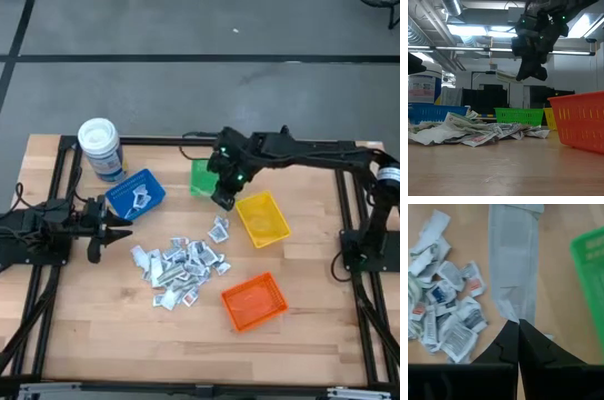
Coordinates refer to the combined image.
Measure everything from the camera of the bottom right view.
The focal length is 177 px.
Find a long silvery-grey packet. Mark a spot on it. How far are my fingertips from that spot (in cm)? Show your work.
Where the fingertips would meet: at (517, 332), depth ≈ 10.9 cm
Long silvery-grey packet: at (513, 264), depth ≈ 11.0 cm
Ahead = object depth − fingertip depth = 11.0 − 10.9 = 0.1 cm
Right of the fingertips ≈ -0.3 cm
Down from the fingertips ≈ -4.2 cm
Distance = √(ahead² + right² + down²) = √(0.1² + (-0.3)² + (-4.2)²) = 4.2 cm
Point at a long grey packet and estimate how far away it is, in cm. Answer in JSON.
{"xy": [512, 314], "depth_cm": 10.8}
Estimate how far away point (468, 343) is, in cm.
26.4
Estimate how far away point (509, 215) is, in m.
0.111
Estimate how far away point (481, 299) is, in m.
0.269
